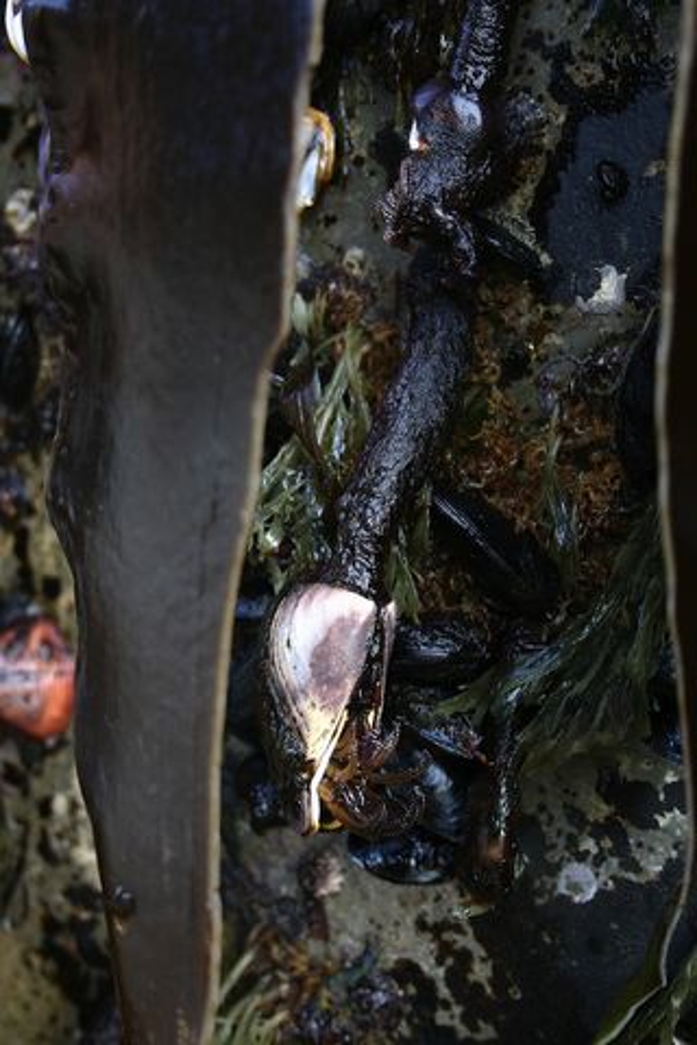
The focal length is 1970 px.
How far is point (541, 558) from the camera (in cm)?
35.7
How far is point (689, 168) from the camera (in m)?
0.26
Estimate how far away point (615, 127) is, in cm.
35.0
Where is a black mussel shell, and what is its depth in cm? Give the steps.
Position in the image: (639, 412)
Opposite edges: (634, 488), (654, 312)
Apparent size = sqrt((654 - 634)^2 + (488 - 312)^2) = 177 px
Real size: about 3.1 cm
Depth = focal length * real size / apparent size = 1970 * 3.1 / 177 = 34.5 cm
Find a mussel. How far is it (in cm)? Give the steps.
Position in the image: (499, 554)
Opposite edges: (438, 490), (549, 610)
Apparent size = sqrt((549 - 438)^2 + (610 - 490)^2) = 163 px
Real size: about 3.0 cm
Depth = focal length * real size / apparent size = 1970 * 3.0 / 163 = 36.3 cm
